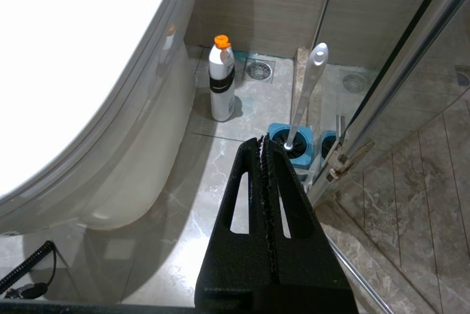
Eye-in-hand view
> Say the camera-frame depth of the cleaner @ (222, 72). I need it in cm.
Roughly 66.6 centimeters from the viewpoint.
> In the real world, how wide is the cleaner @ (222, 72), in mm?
Roughly 60 millimeters.
